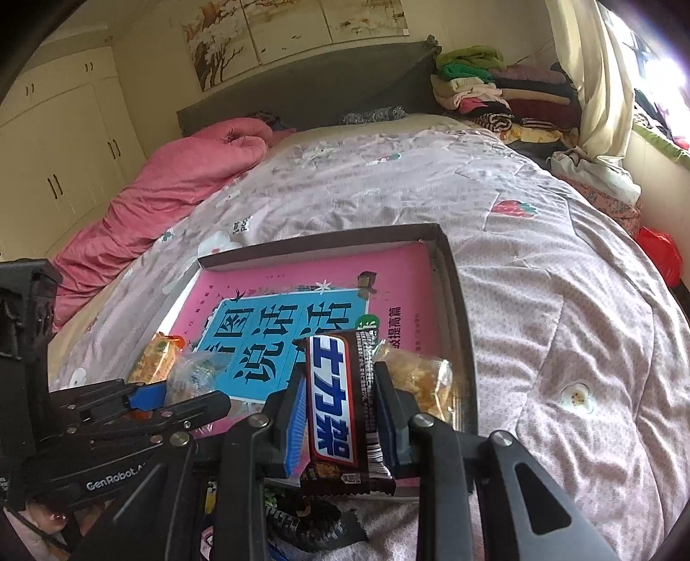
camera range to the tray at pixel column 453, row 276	188 millimetres
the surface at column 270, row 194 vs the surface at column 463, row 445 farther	the surface at column 270, row 194
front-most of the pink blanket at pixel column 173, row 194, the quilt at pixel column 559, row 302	the quilt
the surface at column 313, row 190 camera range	482 millimetres
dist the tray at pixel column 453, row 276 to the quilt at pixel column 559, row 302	106 millimetres
